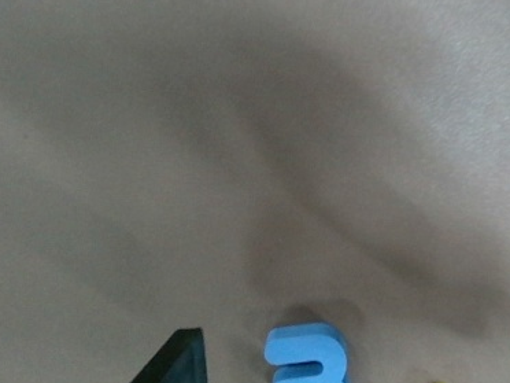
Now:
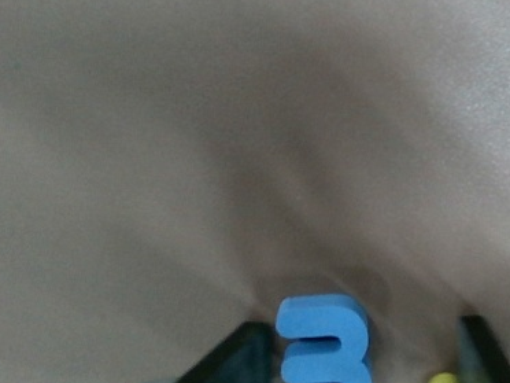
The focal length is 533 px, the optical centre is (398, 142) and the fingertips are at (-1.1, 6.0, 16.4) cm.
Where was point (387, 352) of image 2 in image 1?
[362, 369]
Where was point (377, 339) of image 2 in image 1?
[354, 359]
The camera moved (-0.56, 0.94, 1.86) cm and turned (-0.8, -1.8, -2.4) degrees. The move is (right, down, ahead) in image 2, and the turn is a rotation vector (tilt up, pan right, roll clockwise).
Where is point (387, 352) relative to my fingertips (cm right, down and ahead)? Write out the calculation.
In image 1: (362, 369)
Lens distortion: small
Without the rotation = (362, 369) rotated by (0.8, 1.8, 2.4) degrees = (370, 359)
Parallax in x = 370 − 387 = -17 px
Pixels from centre = 370 − 398 = -28 px
Depth = (focal length × move right − pixels from centre × move ahead) / parallax = (533 × (-0.56) − (-28) × 1.86) / (-17) = (-298.48 − (-52.08)) / (-17) = -246.4 / (-17) = 14.5 cm
Right of the camera = (x − centre x) × depth / focal length = (387 − 398) × 14.5 / 533 = -0.3 cm
Down from the camera = (y − centre y) × depth / focal length = (352 − 142) × 14.5 / 533 = 5.7 cm
Offset = (right, down, depth) − fingertips = (-0.3, 5.7, 14.5) − (-1.1, 6.0, 16.4) = (0.8, -0.3, -1.9) cm
Between the fingers? yes
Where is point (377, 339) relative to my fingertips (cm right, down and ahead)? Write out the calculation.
In image 1: (354, 359)
Lens distortion: small
Without the rotation = (354, 359) rotated by (0.8, 1.8, 2.4) degrees = (362, 348)
Parallax in x = 362 − 377 = -15 px
Pixels from centre = 362 − 398 = -36 px
Depth = (focal length × move right − pixels from centre × move ahead) / parallax = (533 × (-0.56) − (-36) × 1.86) / (-15) = (-298.48 − (-66.96)) / (-15) = -231.52 / (-15) = 15.4 cm
Right of the camera = (x − centre x) × depth / focal length = (377 − 398) × 15.4 / 533 = -0.6 cm
Down from the camera = (y − centre y) × depth / focal length = (339 − 142) × 15.4 / 533 = 5.7 cm
Offset = (right, down, depth) − fingertips = (-0.6, 5.7, 15.4) − (-1.1, 6.0, 16.4) = (0.5, -0.3, -1.0) cm
Between the fingers? yes
